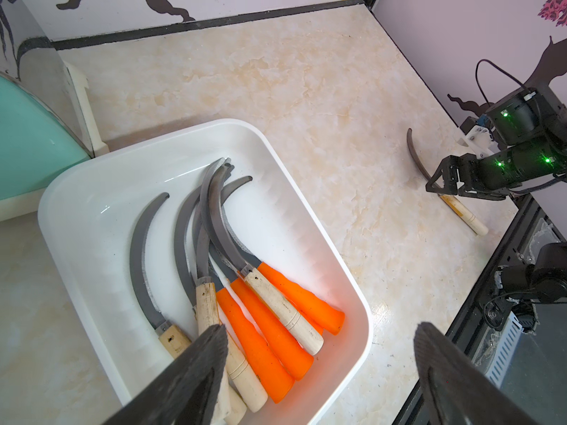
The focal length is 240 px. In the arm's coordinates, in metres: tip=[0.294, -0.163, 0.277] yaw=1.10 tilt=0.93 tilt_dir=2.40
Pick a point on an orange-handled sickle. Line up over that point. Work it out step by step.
Orange-handled sickle: at (276, 379)
Spot straight below the gripper: (253, 321)
Error right in the picture ~ 0.033 m
Error up in the picture ~ -0.061 m
Picture right, in the arm's axes = (cos(yaw), sin(yaw)) = (cos(1.10), sin(1.10)) = (0.454, 0.891)
Picture up, in the arm's axes = (-sin(yaw), cos(yaw)) = (-0.891, 0.454)
Move = error right * picture right + error up * picture up = 0.033 * (0.454, 0.891) + (-0.061) * (-0.891, 0.454) = (0.069, 0.002) m
Goal = tip + move = (0.294, -0.163) + (0.069, 0.002) = (0.363, -0.161) m
Length of the move = sqrt(0.069**2 + 0.002**2) = 0.069 m
Lined up to begin with (within 0.02 m)? 0.069 >= 0.02, so no
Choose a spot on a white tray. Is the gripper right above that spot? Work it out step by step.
White tray: at (94, 201)
Spot straight below the gripper: (253, 321)
Error right in the picture ~ -0.195 m
Error up in the picture ~ 0.121 m
Picture right, in the arm's axes = (cos(yaw), sin(yaw)) = (cos(1.10), sin(1.10)) = (0.454, 0.891)
Picture up, in the arm's axes = (-sin(yaw), cos(yaw)) = (-0.891, 0.454)
Move = error right * picture right + error up * picture up = -0.195 * (0.454, 0.891) + 0.121 * (-0.891, 0.454) = (-0.196, -0.119) m
Goal = tip + move = (0.294, -0.163) + (-0.196, -0.119) = (0.098, -0.282) m
Length of the move = sqrt((-0.196)**2 + (-0.119)**2) = 0.229 m
Lined up (within 0.02 m)? 0.229 >= 0.02, so no
